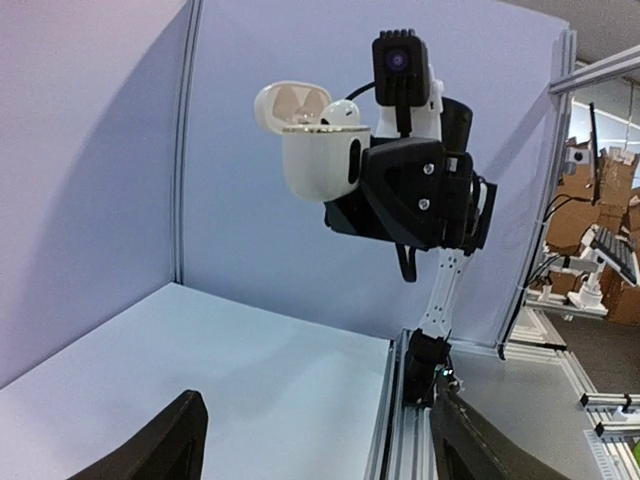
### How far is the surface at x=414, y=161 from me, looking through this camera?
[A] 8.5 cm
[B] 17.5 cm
[B]

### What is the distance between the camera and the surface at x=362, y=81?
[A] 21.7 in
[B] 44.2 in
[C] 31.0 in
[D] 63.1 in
[C]

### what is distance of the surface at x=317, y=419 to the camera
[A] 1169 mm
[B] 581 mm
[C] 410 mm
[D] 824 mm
[B]

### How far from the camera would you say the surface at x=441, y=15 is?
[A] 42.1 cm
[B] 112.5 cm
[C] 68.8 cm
[C]

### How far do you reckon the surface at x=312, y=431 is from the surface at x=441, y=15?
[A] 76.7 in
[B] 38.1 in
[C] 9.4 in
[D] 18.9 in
[B]

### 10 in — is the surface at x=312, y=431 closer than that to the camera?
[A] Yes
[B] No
[B]

